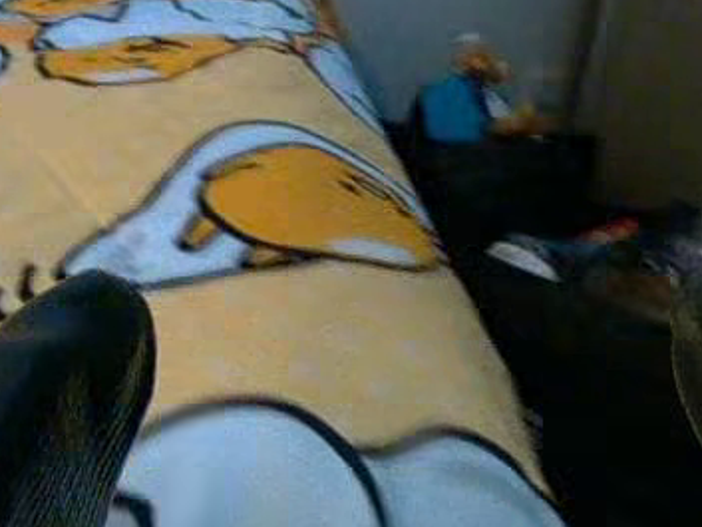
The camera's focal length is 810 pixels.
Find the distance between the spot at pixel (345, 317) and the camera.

It's 30.9 cm away.

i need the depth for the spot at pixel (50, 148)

39.2 cm, roughly.

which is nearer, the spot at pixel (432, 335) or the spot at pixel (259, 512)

Closer: the spot at pixel (259, 512)

